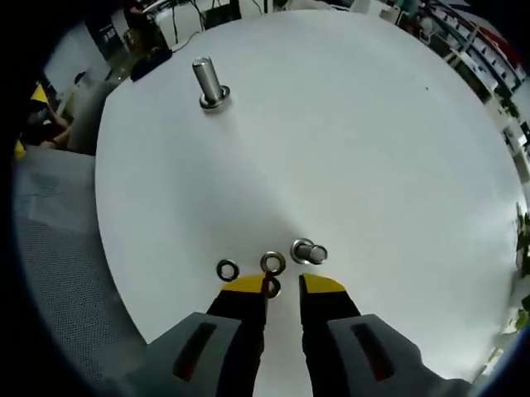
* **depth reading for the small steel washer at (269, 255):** 13 centimetres
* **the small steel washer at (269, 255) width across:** 2 centimetres
